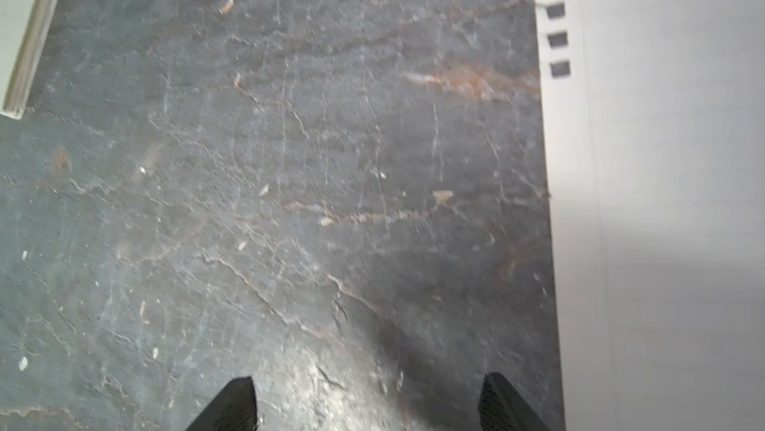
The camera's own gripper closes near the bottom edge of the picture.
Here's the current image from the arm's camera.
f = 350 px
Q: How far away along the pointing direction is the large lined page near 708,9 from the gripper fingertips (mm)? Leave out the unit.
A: 56
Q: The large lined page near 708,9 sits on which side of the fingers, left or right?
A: right
